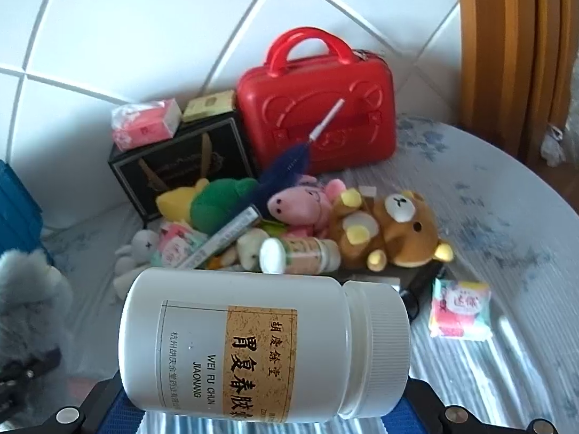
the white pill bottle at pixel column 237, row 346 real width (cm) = 4
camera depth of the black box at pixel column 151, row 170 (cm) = 62
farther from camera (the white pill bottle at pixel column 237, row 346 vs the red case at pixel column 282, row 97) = red case
